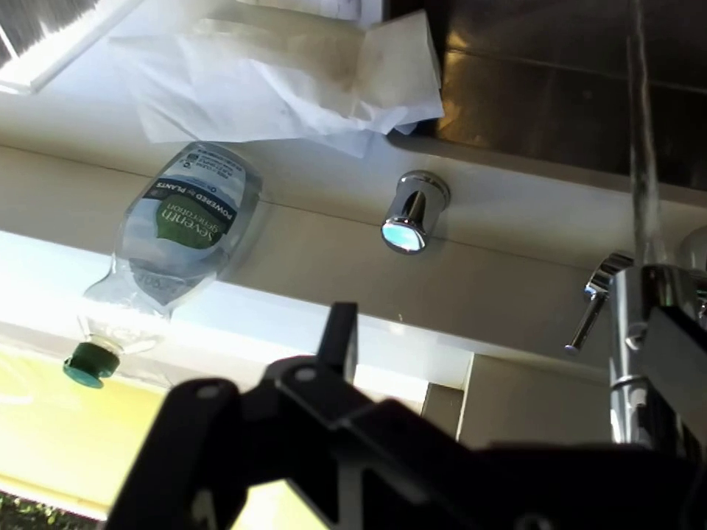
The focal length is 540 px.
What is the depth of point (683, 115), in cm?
49.9
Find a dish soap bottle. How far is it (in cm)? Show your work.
Pixel: (184, 227)
Edges: (65, 373), (241, 158)
Size in pixels = √((241 - 65)² + (373 - 158)²) = 278 px
Real size ≈ 22.4 cm
Distance from the camera = focal length · real size / size in pixels = 540 · 22.4 / 278 = 43.5 cm
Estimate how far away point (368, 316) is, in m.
0.46
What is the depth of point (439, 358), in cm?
48.7
